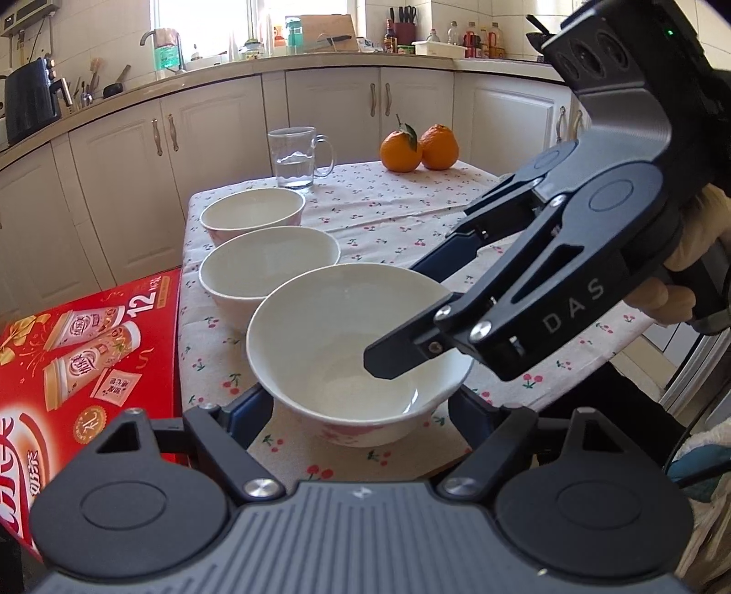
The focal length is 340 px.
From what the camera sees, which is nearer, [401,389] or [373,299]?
[401,389]

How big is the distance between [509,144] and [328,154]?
0.711 meters

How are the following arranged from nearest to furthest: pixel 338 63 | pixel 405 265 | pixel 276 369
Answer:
pixel 276 369
pixel 405 265
pixel 338 63

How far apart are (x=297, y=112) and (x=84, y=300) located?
1045mm

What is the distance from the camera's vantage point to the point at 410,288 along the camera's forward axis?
0.191 meters

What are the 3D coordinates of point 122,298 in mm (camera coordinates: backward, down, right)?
(-345, -11, -296)

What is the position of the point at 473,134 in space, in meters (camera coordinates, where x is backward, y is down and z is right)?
(-1.286, -0.750, 0.479)

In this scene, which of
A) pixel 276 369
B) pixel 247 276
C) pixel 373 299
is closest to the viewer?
pixel 276 369

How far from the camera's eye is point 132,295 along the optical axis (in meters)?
0.348

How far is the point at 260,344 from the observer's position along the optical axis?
0.156m

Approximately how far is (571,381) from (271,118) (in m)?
1.235

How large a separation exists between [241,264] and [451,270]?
174 mm

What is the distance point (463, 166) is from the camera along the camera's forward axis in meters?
0.657

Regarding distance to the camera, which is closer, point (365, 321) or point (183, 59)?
point (365, 321)

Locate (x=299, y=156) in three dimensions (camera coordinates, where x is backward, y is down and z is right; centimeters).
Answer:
(-49.2, -23.7, -10.0)

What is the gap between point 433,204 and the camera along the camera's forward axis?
466mm

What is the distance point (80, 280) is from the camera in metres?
1.036

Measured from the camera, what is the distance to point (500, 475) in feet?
0.204

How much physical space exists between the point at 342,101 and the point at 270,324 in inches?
49.43

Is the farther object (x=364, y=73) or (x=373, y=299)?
(x=364, y=73)

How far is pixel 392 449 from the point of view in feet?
0.573

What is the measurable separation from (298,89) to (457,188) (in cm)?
88.1

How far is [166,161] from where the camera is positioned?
0.986 metres
